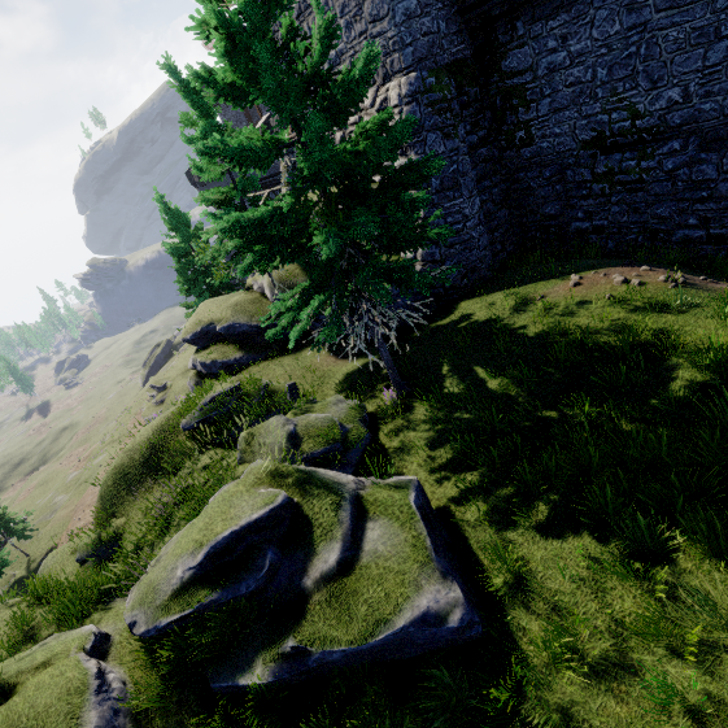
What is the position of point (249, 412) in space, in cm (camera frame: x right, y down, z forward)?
(-426, 179, 1516)

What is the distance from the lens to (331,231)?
832 cm

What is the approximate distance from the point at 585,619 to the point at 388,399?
7505mm

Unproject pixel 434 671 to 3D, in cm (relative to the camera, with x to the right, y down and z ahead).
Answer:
(109, 488, 663)

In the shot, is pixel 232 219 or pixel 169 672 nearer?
pixel 169 672

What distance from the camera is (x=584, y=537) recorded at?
7291 mm

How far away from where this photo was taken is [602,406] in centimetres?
922

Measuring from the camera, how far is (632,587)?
641 cm

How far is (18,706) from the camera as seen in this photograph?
6518 mm

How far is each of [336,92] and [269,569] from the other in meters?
9.19

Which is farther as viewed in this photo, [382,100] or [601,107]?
[382,100]

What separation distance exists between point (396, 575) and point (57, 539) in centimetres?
4489

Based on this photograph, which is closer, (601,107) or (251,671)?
(251,671)

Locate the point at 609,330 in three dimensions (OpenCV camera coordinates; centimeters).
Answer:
(627, -86, 1100)

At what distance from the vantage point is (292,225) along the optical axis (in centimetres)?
991

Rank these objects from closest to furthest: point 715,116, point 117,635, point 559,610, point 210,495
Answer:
point 559,610, point 117,635, point 210,495, point 715,116

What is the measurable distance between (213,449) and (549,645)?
34.7 feet

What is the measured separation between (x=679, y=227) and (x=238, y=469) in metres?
16.2

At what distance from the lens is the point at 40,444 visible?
76.5 m

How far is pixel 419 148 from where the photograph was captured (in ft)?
50.4

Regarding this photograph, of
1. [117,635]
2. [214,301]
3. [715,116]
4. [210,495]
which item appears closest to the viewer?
[117,635]

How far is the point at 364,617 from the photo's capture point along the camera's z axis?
6.65 meters

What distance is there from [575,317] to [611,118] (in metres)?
8.05
